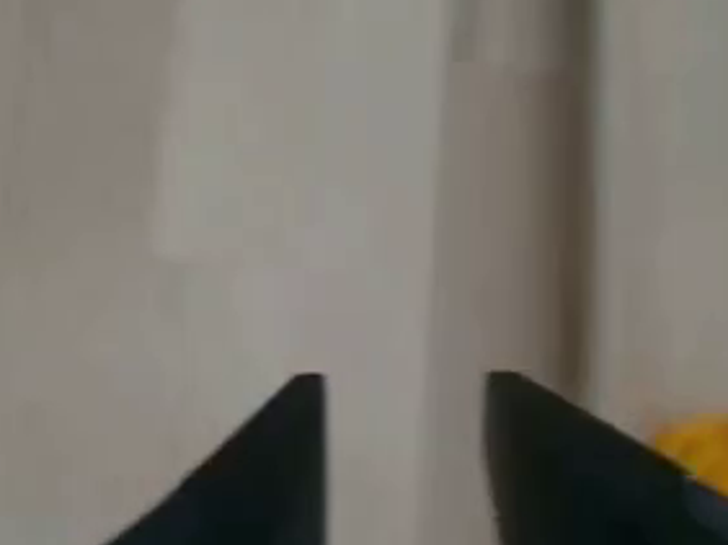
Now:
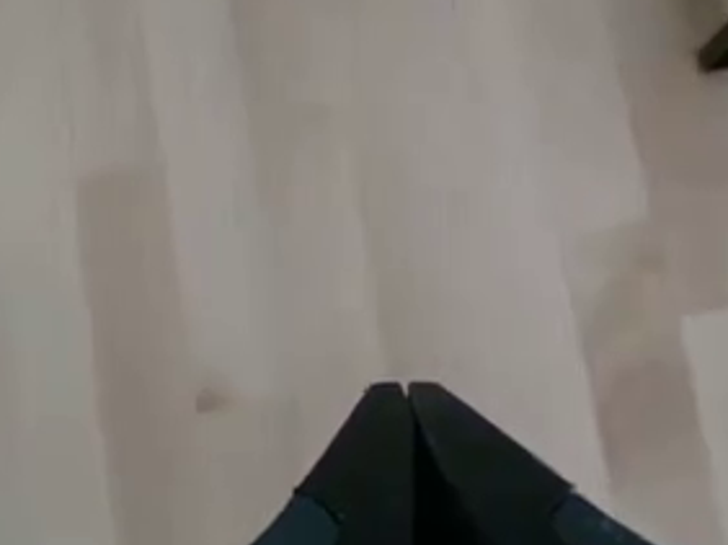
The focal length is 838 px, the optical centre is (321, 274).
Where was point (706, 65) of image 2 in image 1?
out of view
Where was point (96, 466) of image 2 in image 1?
out of view
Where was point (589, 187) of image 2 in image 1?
out of view
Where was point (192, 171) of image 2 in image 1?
out of view
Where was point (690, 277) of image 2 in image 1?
out of view
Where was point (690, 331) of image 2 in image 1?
out of view
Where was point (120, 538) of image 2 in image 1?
out of view
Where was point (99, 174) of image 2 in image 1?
out of view
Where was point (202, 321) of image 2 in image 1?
out of view
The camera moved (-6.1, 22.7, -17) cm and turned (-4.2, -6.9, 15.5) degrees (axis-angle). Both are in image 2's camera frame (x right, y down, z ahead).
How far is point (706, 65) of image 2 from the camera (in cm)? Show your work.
Match in image 1: out of view, so can't triangulate
Depth by eye ≈ 41.4 cm
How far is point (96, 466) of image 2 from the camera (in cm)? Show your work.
Match in image 1: out of view, so can't triangulate
Depth by eye ≈ 41.0 cm
